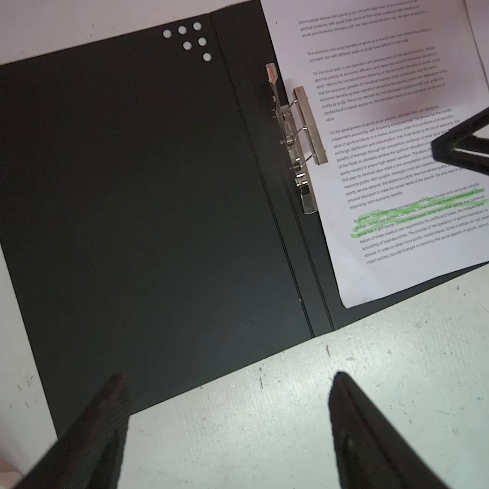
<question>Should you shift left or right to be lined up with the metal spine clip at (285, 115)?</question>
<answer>Right</answer>
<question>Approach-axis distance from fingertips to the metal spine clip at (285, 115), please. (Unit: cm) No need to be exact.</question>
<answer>About 25 centimeters</answer>
